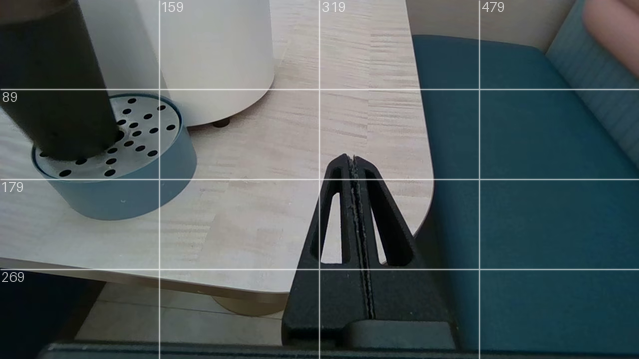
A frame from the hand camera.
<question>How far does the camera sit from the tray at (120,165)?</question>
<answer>Approx. 0.255 m.</answer>
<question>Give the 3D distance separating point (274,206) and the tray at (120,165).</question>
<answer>Approx. 0.127 m.</answer>
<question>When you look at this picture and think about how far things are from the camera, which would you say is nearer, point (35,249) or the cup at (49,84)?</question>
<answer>The cup at (49,84).</answer>
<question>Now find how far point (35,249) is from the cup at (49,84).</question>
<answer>Approx. 0.133 m.</answer>
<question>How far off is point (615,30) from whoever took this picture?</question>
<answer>Approx. 0.830 m.</answer>
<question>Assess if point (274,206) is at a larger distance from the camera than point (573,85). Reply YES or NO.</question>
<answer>NO.</answer>
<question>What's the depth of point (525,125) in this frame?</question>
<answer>Approx. 0.817 m.</answer>
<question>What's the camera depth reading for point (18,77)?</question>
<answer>Approx. 0.201 m.</answer>
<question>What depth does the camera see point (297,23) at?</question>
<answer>Approx. 0.543 m.</answer>
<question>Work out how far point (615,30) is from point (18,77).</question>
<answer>Approx. 1.189 m.</answer>
